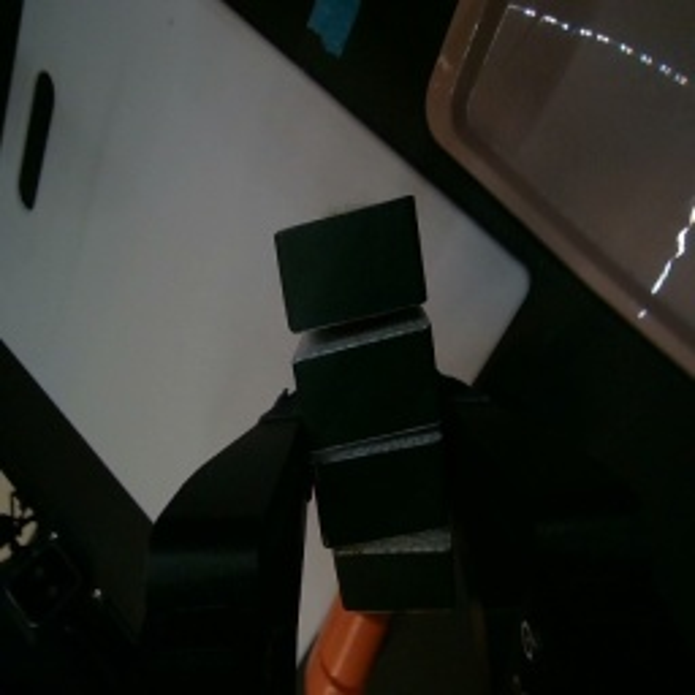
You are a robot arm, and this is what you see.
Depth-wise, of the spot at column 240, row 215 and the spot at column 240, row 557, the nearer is the spot at column 240, row 557.
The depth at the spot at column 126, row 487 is 35.0 centimetres.
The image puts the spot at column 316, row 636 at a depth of 28.8 centimetres.
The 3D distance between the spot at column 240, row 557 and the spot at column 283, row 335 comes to 21.0 centimetres.
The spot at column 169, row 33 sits 27.9 centimetres from the camera.
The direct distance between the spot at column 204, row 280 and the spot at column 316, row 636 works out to 19.8 centimetres.
